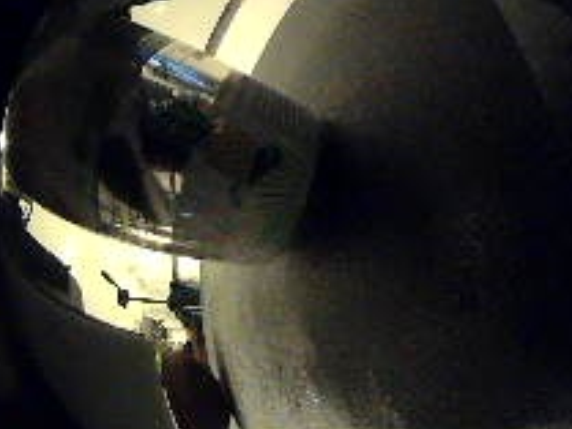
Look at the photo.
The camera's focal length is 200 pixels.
Of the point at [390, 4] and the point at [521, 88], the lower depth value goes to the point at [521, 88].
Between the point at [195, 326] and the point at [318, 274], the one that lies farther from the camera is the point at [195, 326].
The point at [313, 77] appears at a camera distance of 107 millimeters.
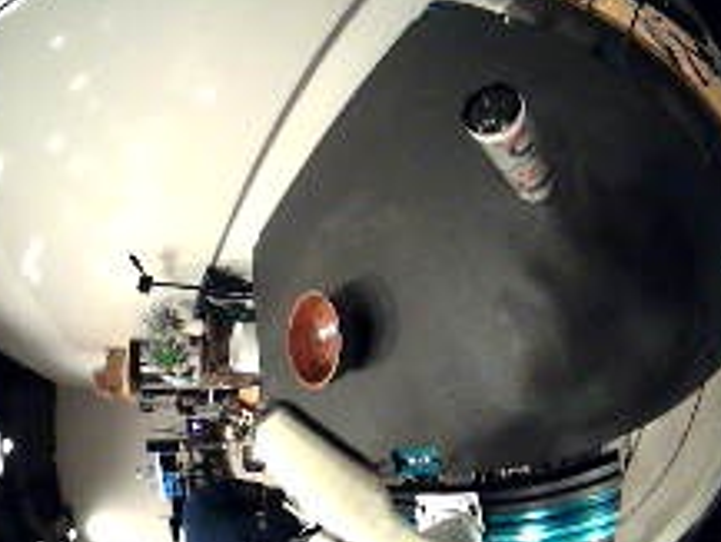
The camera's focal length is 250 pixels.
Of the point at [154, 88] and the point at [476, 267], the lower depth value goes to the point at [476, 267].
Between the point at [300, 118] and the point at [187, 58], the one that lies farther from the camera is the point at [300, 118].
The point at [496, 294] appears at a camera distance of 323 millimeters.
